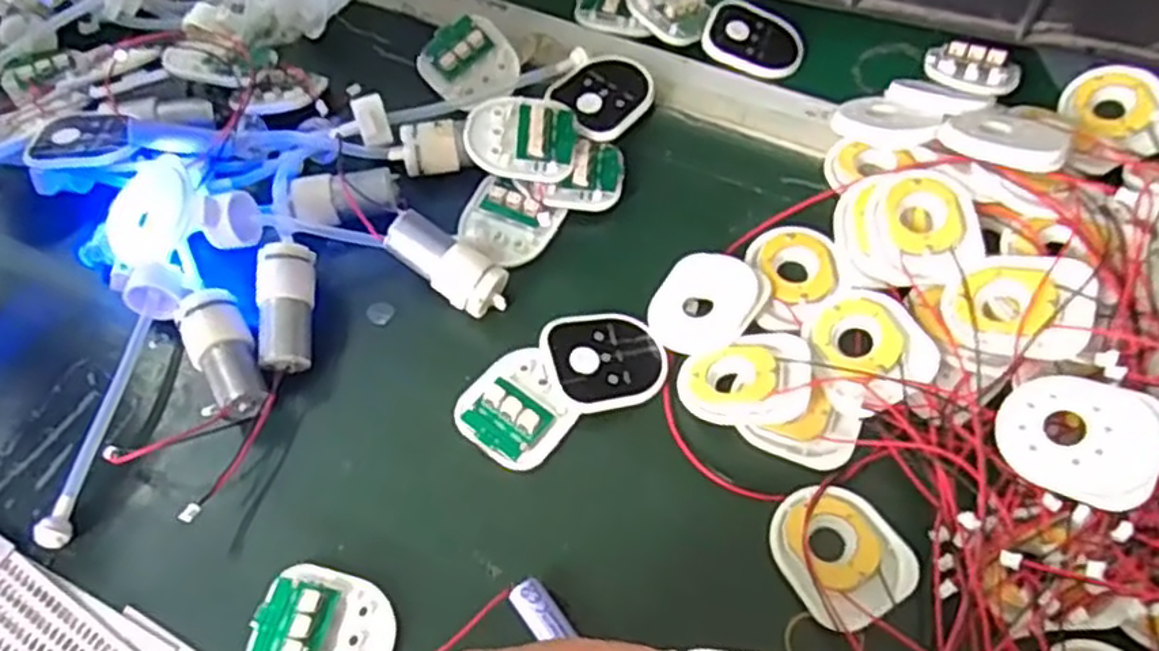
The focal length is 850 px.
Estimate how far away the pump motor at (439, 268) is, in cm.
41.6
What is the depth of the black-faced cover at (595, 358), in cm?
40.0
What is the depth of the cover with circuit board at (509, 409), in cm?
39.1
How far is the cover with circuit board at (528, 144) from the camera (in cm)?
44.7
